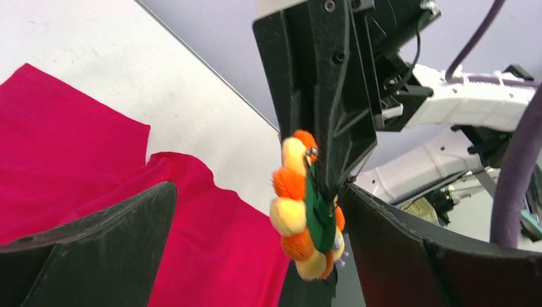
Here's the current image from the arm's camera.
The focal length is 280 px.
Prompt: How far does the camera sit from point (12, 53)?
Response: 0.384 metres

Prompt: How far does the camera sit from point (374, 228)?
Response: 0.105 metres

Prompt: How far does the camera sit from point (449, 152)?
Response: 0.437 metres

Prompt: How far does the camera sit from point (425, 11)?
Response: 0.223 metres

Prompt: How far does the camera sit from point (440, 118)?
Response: 0.337 metres

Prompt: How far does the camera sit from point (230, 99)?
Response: 0.696 metres

